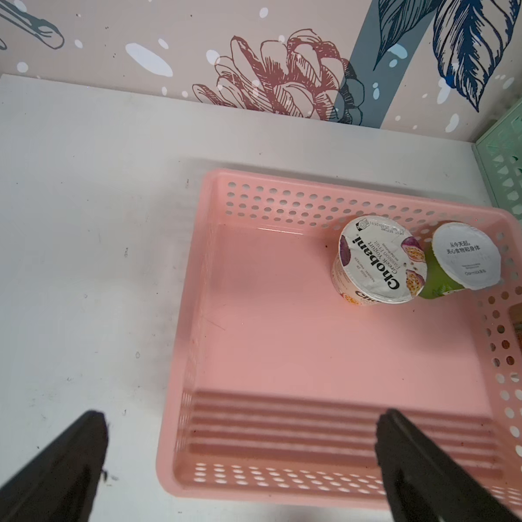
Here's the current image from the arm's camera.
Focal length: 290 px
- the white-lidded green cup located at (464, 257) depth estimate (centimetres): 30.0
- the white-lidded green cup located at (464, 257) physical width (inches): 2.9
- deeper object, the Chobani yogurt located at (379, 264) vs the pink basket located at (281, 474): Chobani yogurt
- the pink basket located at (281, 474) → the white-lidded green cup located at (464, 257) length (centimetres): 26.3
